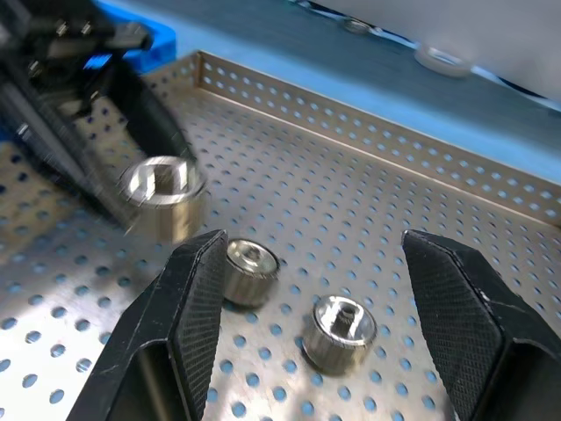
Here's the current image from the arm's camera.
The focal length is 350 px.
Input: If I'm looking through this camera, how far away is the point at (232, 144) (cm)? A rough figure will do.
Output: 30 cm
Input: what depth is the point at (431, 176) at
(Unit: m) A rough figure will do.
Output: 0.33 m
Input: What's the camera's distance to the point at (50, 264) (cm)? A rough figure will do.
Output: 19 cm
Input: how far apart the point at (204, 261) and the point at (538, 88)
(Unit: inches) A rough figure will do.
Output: 26 in
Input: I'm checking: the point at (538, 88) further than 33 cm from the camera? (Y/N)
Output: Y
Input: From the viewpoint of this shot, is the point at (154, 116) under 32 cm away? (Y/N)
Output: Y
